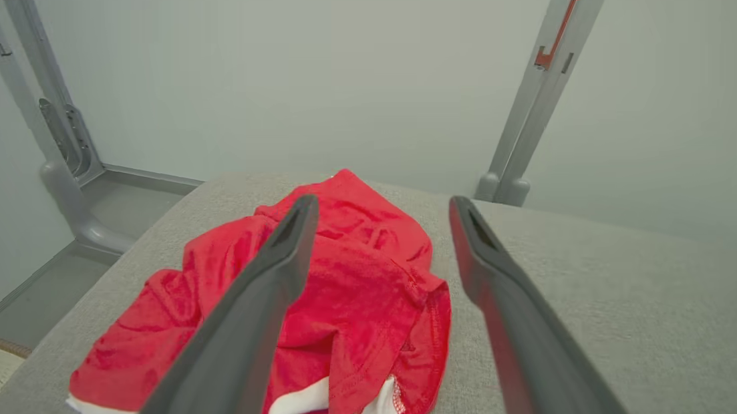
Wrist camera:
Input: Estimate depth: the garment at x=361, y=306. Tell me briefly.
Output: The depth of the garment at x=361, y=306 is 24.5 centimetres.
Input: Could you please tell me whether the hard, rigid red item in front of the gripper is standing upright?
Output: No, it's soft, crumpled fabric lying down.
Input: Say whether the surface at x=538, y=201 sits closer to the lens than the surface at x=247, y=15 does.
Output: No
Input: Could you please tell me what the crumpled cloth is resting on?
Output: The crumpled cloth is resting on a grey, speckled surface.
Input: Which is at a greater distance from the camera, the surface at x=560, y=35 or the surface at x=227, y=178? Answer in a sentence.
Output: Between the surface at x=227, y=178 and the surface at x=560, y=35, the one that lies farther from the camera is the surface at x=560, y=35.
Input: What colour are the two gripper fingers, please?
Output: The two gripper fingers are dark grey.
